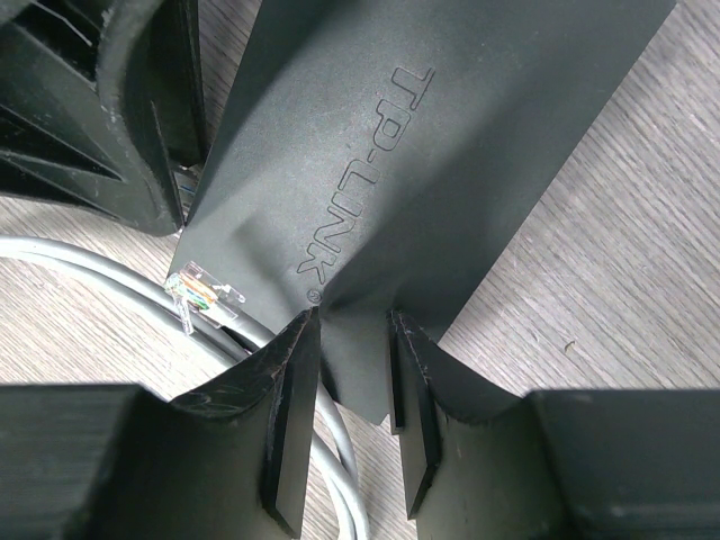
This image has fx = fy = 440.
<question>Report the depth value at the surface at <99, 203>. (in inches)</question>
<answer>About 5.3 inches.</answer>
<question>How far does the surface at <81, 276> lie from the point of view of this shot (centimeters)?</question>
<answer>About 16.7 centimeters.</answer>
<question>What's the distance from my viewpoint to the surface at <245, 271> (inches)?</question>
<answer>About 6.2 inches.</answer>
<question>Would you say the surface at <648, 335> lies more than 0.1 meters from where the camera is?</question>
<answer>Yes.</answer>
